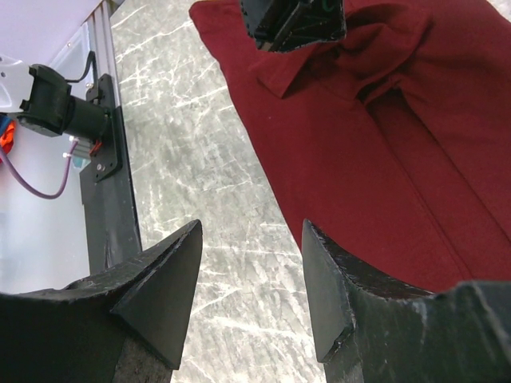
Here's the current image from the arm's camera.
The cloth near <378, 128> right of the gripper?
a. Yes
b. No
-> a
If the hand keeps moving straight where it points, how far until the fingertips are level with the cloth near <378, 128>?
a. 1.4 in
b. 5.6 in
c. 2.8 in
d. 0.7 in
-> b
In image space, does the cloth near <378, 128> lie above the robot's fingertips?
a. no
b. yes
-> b
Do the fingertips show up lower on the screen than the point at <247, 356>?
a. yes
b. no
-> b
